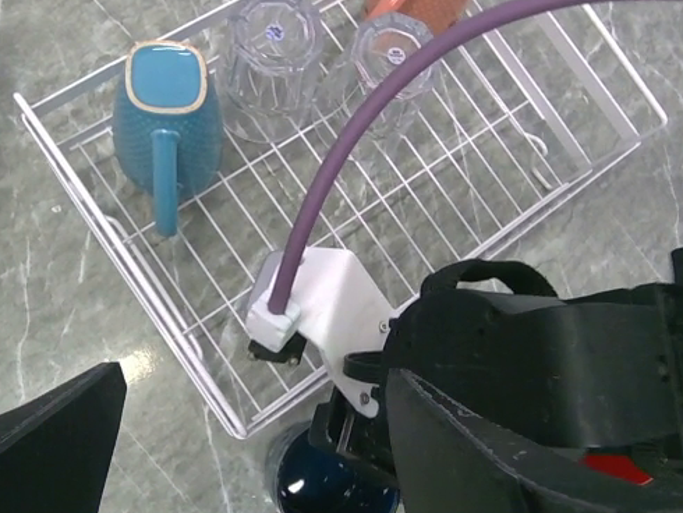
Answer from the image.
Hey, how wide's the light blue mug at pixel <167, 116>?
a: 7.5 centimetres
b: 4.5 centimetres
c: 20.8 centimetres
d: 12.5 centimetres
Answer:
a
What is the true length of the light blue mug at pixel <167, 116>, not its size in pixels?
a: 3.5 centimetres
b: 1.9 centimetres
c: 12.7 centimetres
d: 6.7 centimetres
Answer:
c
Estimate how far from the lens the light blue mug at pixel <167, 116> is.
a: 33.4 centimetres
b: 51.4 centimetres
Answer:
a
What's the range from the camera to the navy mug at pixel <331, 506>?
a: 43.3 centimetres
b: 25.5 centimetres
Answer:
a
